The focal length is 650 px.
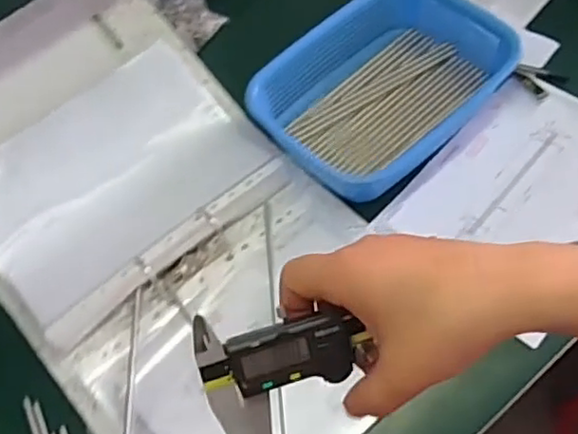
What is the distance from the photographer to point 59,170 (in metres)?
0.697

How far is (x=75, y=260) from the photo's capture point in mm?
695

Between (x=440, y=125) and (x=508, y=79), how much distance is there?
96mm

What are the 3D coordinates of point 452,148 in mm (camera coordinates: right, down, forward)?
(187, -78, 741)

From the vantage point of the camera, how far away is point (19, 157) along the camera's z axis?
0.693 meters

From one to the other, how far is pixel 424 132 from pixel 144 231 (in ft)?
1.104

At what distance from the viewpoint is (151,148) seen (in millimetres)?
735

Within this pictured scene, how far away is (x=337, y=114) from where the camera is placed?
2.511ft

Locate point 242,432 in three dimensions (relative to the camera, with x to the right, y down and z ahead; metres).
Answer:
(-0.023, 0.107, 0.323)

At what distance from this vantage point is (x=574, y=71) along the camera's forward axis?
86.6 cm

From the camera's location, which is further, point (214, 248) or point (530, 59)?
point (530, 59)

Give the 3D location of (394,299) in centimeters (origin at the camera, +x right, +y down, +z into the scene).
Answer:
(4.7, 3.7, 28.8)

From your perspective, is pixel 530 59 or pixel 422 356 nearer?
pixel 422 356

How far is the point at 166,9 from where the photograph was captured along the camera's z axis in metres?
0.837

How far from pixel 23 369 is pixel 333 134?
41.1cm

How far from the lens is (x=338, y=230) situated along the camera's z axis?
27.52 inches

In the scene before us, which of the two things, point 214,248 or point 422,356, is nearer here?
point 422,356

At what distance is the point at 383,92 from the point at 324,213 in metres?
0.176

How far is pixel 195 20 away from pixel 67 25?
0.533ft

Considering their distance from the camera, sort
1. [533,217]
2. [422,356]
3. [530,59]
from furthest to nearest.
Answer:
[530,59] > [533,217] > [422,356]

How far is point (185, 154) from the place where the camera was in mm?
746

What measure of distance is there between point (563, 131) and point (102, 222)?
0.518 m

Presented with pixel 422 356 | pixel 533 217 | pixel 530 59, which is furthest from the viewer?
pixel 530 59
